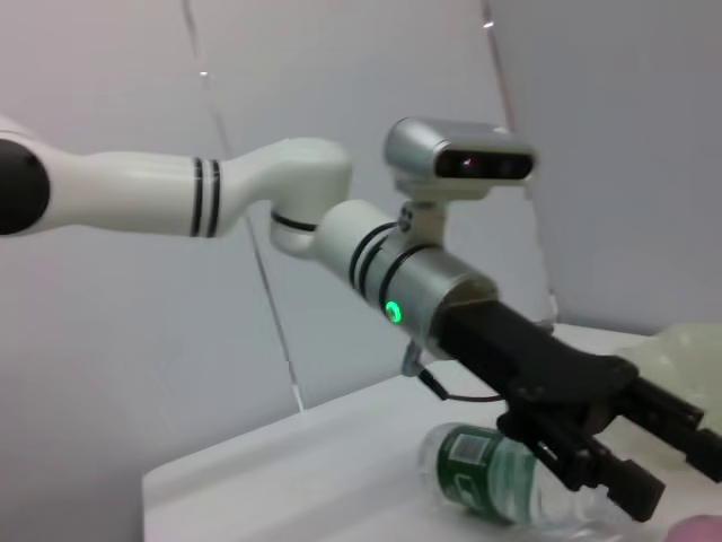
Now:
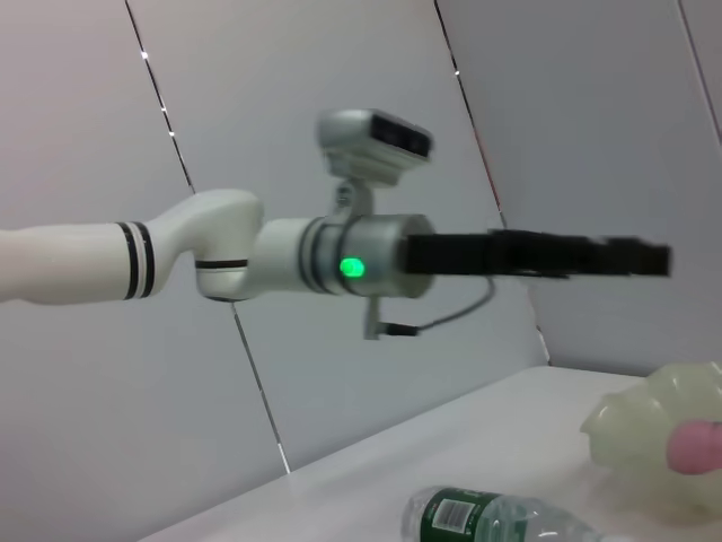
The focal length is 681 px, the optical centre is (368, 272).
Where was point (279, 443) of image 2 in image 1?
[294, 384]
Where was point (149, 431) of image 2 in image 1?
[172, 363]
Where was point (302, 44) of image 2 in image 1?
out of view
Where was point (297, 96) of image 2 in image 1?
[327, 42]
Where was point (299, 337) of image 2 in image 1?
[318, 281]
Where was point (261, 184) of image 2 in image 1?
[287, 130]
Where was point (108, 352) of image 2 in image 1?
[135, 286]
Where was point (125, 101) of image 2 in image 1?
[159, 38]
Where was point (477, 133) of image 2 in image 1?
[503, 89]
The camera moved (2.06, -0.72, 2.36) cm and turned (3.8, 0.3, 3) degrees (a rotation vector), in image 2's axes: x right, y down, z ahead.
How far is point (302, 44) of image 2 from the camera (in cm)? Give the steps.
Match in image 1: out of view, so can't triangulate
Depth ≈ 90.8 cm
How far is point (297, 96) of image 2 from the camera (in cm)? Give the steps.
Match in image 1: (327, 42)
Lens distortion: small
Without the rotation = (327, 42) rotated by (-3.8, -0.3, -3) degrees = (314, 94)
Shift in x = 314 - 297 = 17 px
Pixels from centre = 314 - 368 = -54 px
Depth = (focal length · move right - pixels from centre · move ahead) / shift = (681 · 2.06 - (-54) · 2.36) / 17 = (1402.86 - (-127.44)) / 17 = 1530.3 / 17 = 90.0 cm
